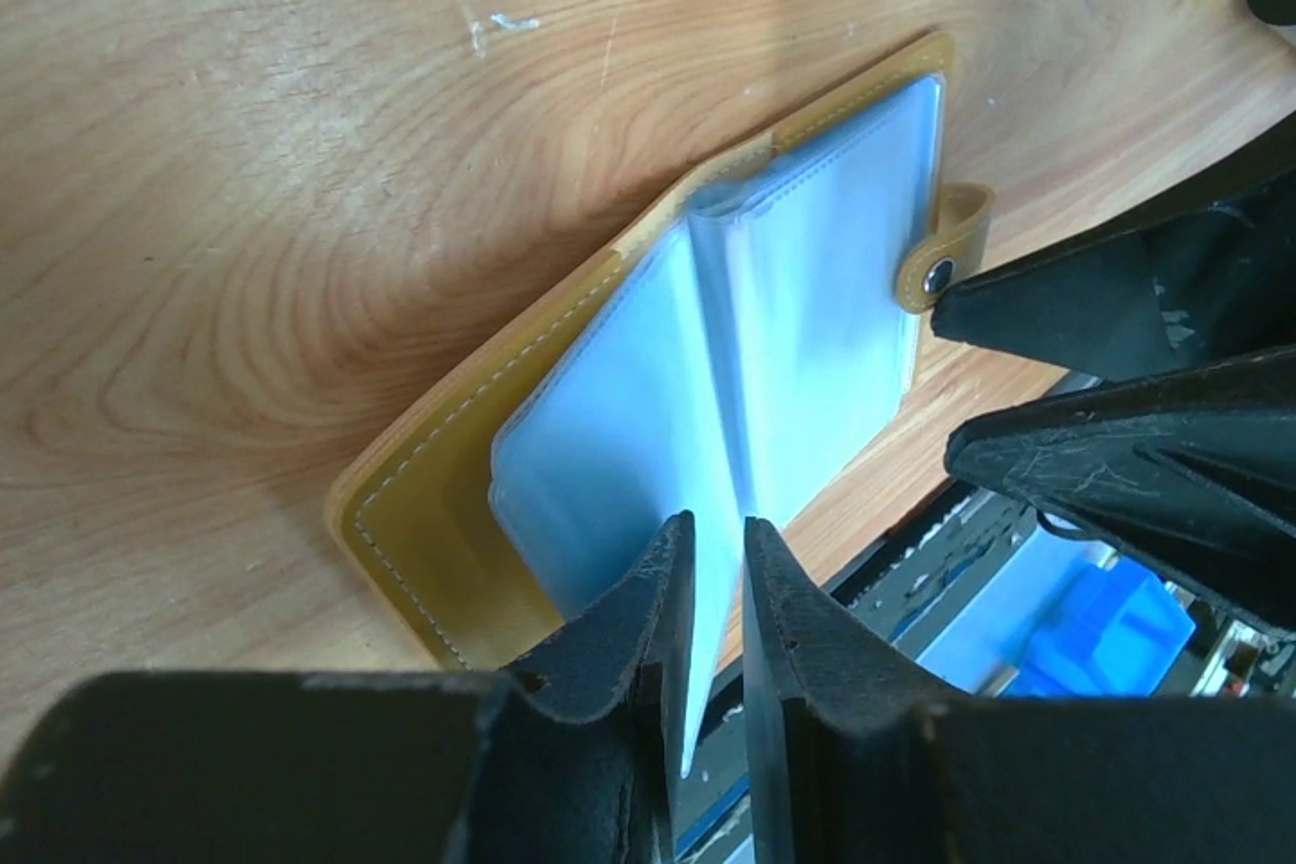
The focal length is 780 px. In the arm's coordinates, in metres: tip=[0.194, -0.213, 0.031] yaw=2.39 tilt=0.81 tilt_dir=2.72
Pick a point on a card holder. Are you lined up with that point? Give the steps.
Card holder: at (416, 531)
Going straight down, the gripper lands at: (662, 491)
Gap right in the picture ≈ -0.049 m
Gap up in the picture ≈ 0.020 m (as if seen from straight overhead; perspective puts the point's pixel below the landing spot)
Picture right, in the arm's axes = (cos(yaw), sin(yaw)) = (cos(2.39), sin(2.39)) = (-0.731, 0.683)
Picture up, in the arm's axes = (-sin(yaw), cos(yaw)) = (-0.683, -0.731)
Move = gap right · picture right + gap up · picture up = -0.049 · (-0.731, 0.683) + 0.020 · (-0.683, -0.731) = (0.022, -0.048) m
Target = tip + move = (0.194, -0.213) + (0.022, -0.048) = (0.216, -0.261) m
Distance to move = √(0.022² + (-0.048)²) = 0.053 m
Lined up (within 0.02 m)? 0.053 ≥ 0.02, so no
